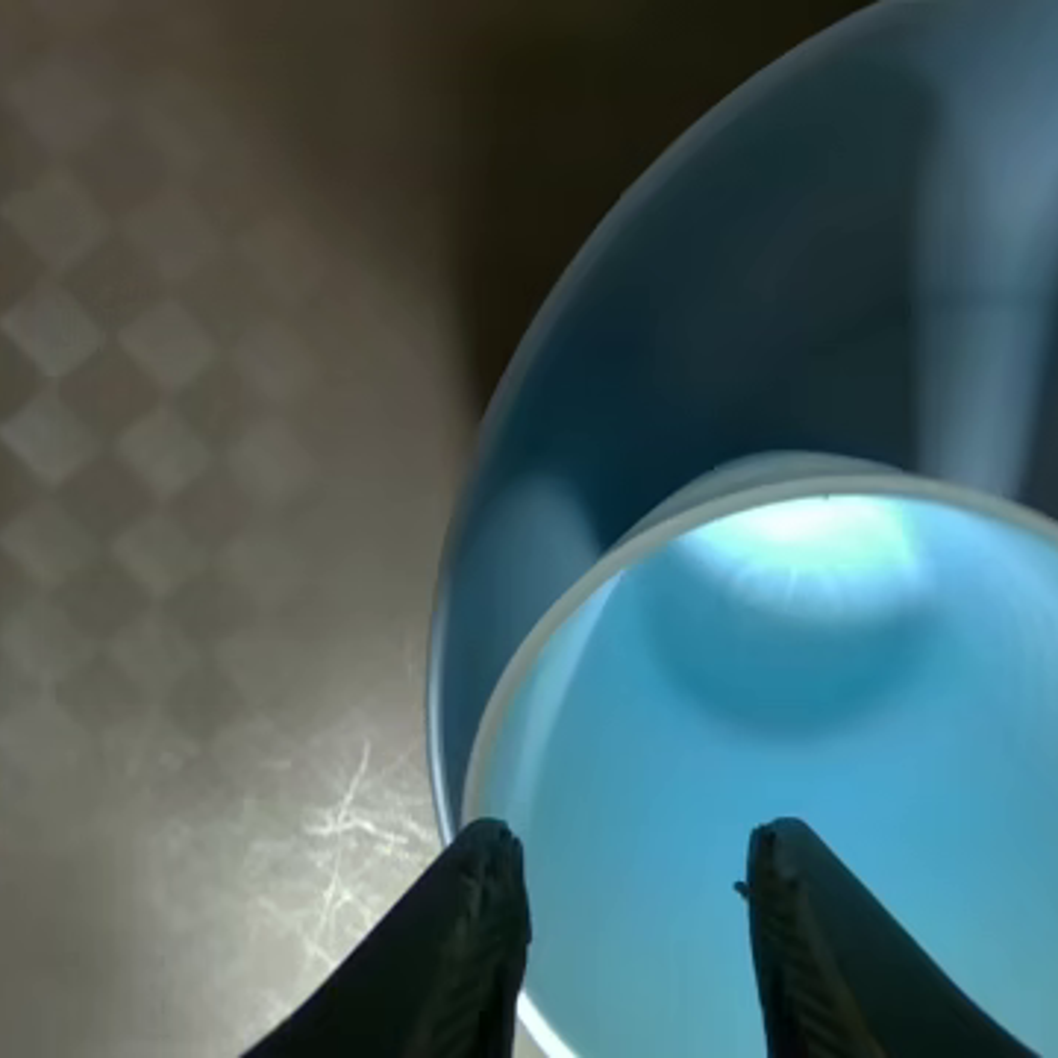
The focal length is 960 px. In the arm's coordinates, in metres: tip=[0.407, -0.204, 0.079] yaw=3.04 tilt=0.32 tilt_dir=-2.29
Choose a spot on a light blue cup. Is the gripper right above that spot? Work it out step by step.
Light blue cup: at (850, 656)
Going straight down, the gripper lands at: (536, 622)
Gap right in the picture ≈ 0.051 m
Gap up in the picture ≈ -0.001 m
Picture right, in the arm's axes = (cos(yaw), sin(yaw)) = (cos(3.04), sin(3.04)) = (-0.995, 0.101)
Picture up, in the arm's axes = (-sin(yaw), cos(yaw)) = (-0.101, -0.995)
Move = gap right * picture right + gap up * picture up = 0.051 * (-0.995, 0.101) + (-0.001) * (-0.101, -0.995) = (-0.051, 0.006) m
Target = tip + move = (0.407, -0.204) + (-0.051, 0.006) = (0.356, -0.198) m
Length of the move = sqrt((-0.051)^2 + 0.006^2) = 0.051 m
Lined up (within 0.02 m)? 0.051 >= 0.02, so no
